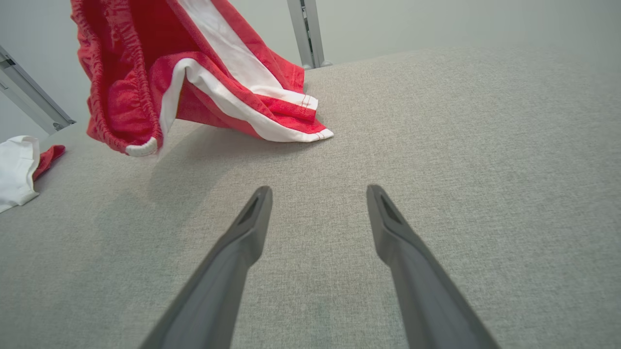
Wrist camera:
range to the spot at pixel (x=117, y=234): 0.241 metres
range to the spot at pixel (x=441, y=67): 0.341 metres
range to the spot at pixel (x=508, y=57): 0.328 metres
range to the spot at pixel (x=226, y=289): 0.064 metres
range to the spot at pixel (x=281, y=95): 0.262 metres
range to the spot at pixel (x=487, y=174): 0.203 metres
